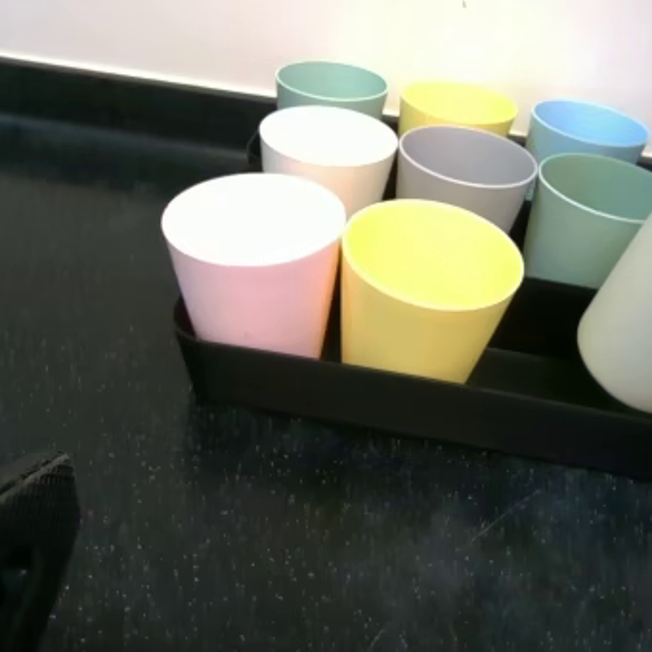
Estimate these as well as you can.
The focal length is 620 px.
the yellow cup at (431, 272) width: 6.7 centimetres
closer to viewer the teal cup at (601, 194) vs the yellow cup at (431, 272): the yellow cup
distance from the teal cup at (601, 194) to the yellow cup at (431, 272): 12.8 centimetres
